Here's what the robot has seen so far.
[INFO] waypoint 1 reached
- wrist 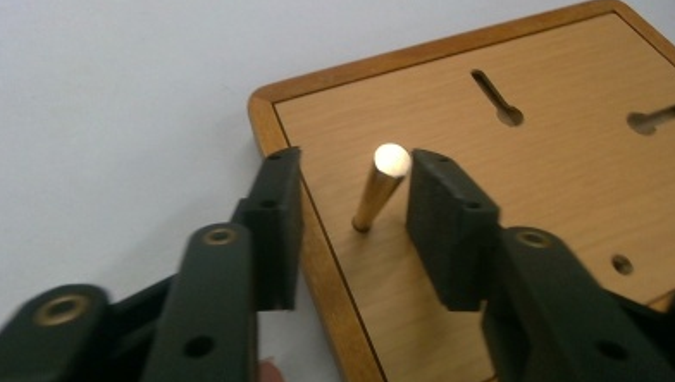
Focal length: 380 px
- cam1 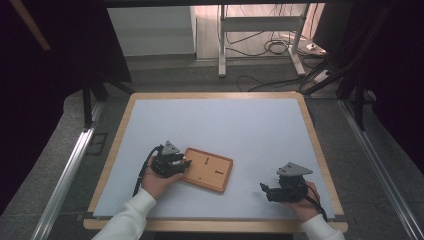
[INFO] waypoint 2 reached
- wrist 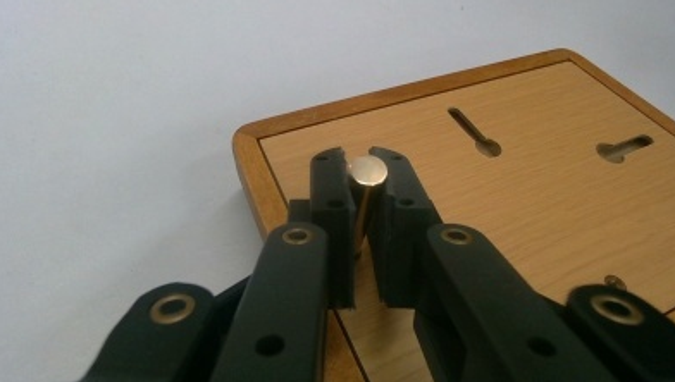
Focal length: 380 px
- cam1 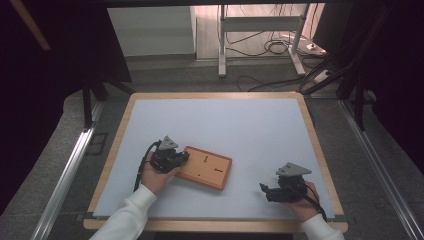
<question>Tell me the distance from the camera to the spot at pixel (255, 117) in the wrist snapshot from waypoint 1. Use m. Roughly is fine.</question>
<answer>0.12m</answer>
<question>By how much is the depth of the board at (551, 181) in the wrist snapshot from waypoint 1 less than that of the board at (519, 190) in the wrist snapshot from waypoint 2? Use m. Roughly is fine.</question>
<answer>0.04m</answer>
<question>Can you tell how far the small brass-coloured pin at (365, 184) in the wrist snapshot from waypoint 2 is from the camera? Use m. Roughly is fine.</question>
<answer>0.10m</answer>
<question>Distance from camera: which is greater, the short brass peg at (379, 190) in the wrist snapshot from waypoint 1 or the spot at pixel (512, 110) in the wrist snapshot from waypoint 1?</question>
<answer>The spot at pixel (512, 110) in the wrist snapshot from waypoint 1</answer>
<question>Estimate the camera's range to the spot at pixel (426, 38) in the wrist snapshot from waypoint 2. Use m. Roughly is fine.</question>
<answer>0.22m</answer>
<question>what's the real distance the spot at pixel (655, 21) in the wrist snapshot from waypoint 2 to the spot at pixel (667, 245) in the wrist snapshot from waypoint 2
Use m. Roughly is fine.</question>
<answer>0.20m</answer>
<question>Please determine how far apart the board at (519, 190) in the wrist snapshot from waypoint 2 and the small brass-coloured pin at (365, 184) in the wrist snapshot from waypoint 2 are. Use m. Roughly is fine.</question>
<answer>0.08m</answer>
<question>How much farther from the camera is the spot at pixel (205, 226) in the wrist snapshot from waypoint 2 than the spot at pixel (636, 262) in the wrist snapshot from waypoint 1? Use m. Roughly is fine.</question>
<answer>0.05m</answer>
